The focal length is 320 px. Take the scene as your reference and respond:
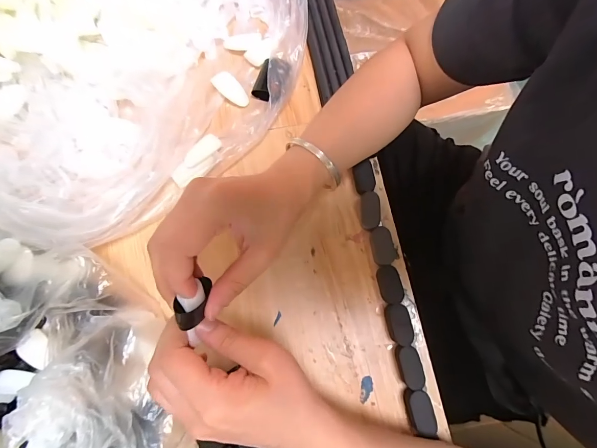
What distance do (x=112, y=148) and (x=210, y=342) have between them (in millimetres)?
249

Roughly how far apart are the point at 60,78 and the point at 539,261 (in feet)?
1.680

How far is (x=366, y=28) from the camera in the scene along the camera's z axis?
724 mm

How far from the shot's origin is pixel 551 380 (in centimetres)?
25.3

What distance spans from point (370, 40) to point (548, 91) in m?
0.619

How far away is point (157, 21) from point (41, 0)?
0.359 ft

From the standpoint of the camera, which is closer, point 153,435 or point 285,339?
point 153,435

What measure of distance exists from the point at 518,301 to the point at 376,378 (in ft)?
0.479

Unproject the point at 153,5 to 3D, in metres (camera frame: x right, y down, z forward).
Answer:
(-0.171, -0.258, 0.376)

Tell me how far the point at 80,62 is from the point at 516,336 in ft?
1.728

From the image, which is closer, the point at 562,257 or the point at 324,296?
the point at 562,257

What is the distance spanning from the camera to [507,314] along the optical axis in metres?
0.299

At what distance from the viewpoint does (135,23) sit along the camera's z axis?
36.2 centimetres

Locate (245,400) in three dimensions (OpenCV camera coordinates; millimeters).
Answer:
(-30, 101, 185)

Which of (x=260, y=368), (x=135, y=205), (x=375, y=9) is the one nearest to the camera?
(x=260, y=368)

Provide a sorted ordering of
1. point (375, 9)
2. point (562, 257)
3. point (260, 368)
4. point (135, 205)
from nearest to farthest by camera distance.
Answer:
point (260, 368) → point (562, 257) → point (135, 205) → point (375, 9)

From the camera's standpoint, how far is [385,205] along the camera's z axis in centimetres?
33.4

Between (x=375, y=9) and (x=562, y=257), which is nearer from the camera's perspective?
(x=562, y=257)

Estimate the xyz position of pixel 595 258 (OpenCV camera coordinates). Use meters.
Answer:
(0.186, 0.021, 0.195)

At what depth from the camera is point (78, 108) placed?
1.154 feet

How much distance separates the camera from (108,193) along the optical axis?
0.326 m

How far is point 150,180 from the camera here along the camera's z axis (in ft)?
1.031

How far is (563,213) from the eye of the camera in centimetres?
21.7
